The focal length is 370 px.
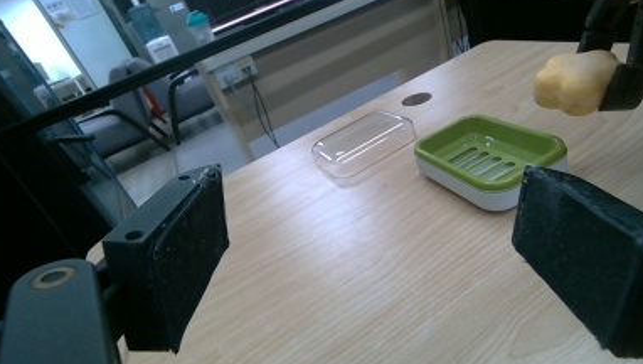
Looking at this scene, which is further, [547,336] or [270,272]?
[270,272]

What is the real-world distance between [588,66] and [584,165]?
0.358 ft

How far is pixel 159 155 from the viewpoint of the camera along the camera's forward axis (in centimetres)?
294.1

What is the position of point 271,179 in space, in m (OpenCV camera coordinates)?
(-0.073, -0.004, 0.543)

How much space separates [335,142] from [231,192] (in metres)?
0.18

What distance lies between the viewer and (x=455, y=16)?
160.4cm

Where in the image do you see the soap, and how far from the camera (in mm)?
(576,81), 266 mm

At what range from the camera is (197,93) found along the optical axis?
8.942 feet

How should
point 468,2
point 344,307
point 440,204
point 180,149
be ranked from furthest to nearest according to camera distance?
point 180,149
point 468,2
point 440,204
point 344,307

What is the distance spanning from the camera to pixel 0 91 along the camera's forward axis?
1025mm

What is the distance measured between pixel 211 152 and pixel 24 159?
151.1 cm

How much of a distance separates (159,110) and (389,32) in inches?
80.90

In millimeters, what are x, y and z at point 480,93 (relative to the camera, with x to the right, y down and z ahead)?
(241, -134, 543)

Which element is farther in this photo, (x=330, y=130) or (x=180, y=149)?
(x=180, y=149)

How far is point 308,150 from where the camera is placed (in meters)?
0.58

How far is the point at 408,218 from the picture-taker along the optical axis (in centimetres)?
36.1

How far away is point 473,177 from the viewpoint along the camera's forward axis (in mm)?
315

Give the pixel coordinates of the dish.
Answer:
[488,157]

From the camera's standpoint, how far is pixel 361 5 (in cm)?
144.1
